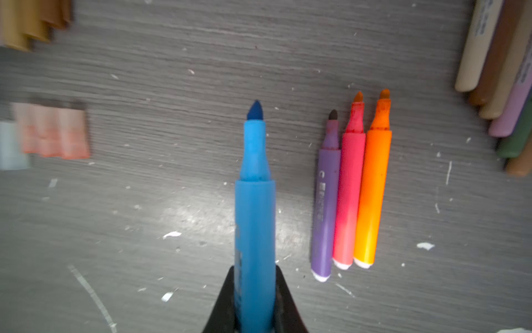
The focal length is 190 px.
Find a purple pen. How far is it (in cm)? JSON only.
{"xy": [327, 176], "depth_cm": 13.3}
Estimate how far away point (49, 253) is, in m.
0.181
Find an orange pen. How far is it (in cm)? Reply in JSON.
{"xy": [379, 133], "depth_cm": 12.3}
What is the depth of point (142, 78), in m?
0.144
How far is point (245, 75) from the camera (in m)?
0.137
